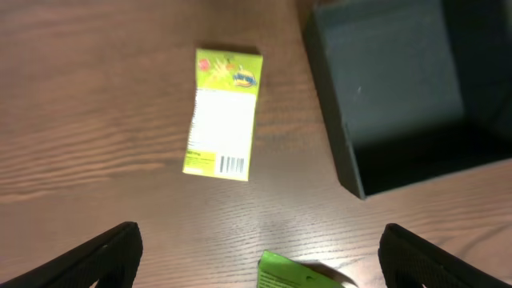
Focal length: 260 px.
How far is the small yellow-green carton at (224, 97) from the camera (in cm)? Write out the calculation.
Physical size ≈ 14.9 cm
Endpoints: (215, 177), (230, 52)
Apparent size = √((230 − 215)² + (177 − 52)²) = 126 px
Distance = focal length × physical size ÷ apparent size = 260 × 14.9 ÷ 126 = 30.7 cm
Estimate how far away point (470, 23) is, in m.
0.288
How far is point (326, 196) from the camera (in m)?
0.341
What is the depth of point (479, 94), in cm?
30.0
